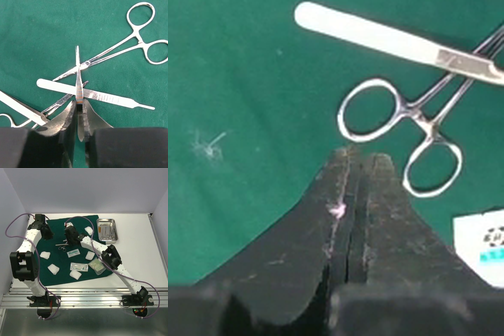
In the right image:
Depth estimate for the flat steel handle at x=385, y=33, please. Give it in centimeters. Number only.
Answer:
26.3
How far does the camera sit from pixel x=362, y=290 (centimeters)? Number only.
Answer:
3.5
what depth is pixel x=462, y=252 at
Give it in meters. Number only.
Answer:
0.312
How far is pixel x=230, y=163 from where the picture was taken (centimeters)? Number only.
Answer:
27.4
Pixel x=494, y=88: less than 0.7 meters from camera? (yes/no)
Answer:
Yes
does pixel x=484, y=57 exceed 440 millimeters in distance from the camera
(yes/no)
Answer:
No
